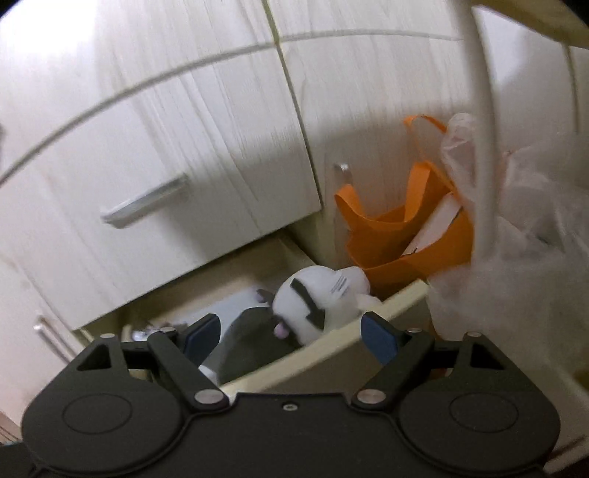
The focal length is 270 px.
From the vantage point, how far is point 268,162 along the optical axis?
0.985 ft

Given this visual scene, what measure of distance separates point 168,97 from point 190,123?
3.9cm

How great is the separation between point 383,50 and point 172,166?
0.32 meters

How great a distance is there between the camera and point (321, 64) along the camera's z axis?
26.6 centimetres

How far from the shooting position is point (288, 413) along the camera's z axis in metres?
0.05

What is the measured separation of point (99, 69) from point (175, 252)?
0.769ft

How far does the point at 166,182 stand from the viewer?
0.26 meters

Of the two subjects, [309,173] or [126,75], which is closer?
[126,75]

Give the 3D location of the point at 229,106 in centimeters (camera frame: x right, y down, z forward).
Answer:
(-6.7, -16.0, 25.4)

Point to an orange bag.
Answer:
(401, 239)

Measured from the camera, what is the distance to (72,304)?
264 millimetres

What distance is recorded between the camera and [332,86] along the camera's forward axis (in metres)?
0.28

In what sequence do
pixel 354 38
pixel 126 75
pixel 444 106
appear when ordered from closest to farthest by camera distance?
pixel 126 75 < pixel 354 38 < pixel 444 106

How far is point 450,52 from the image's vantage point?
0.31 metres

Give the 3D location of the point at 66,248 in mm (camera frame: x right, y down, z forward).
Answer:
(-270, -7, 239)

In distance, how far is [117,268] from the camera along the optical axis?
277mm

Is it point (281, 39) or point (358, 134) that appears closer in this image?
point (281, 39)

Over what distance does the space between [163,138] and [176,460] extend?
0.28 m
